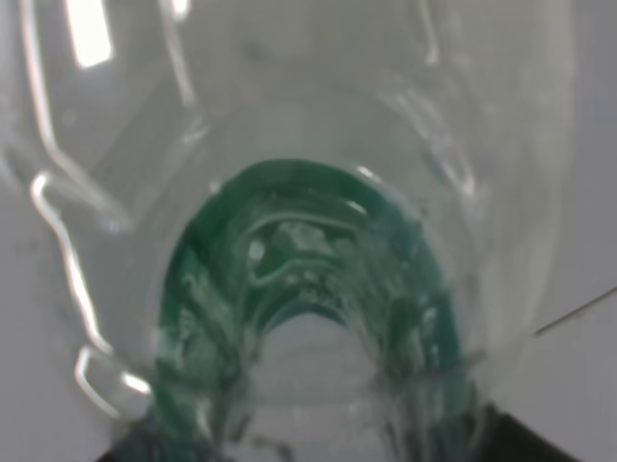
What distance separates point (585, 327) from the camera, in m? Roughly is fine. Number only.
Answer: 0.37
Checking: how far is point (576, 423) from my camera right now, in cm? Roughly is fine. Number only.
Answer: 39
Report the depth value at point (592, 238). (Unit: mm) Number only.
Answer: 348
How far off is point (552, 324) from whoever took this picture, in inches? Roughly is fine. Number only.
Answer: 14
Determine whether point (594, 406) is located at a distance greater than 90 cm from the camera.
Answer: no
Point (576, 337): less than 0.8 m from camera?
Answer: yes
